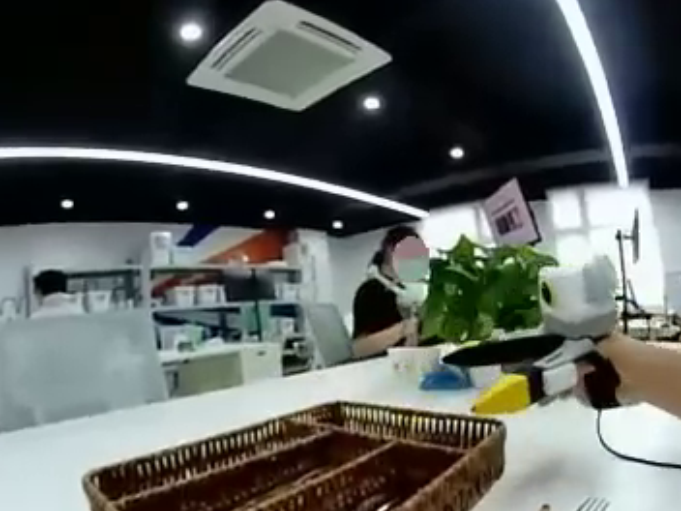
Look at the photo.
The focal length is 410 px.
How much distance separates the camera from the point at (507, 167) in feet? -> ~14.1 ft.
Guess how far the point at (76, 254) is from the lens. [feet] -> ~13.1 ft.
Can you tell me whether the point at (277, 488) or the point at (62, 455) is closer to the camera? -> The point at (277, 488).
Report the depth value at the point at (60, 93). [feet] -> ~7.5 ft.
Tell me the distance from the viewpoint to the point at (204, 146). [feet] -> ~11.8 ft.
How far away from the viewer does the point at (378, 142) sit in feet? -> ~13.0 ft.
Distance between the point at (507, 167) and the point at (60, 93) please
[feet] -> ~14.0 ft.
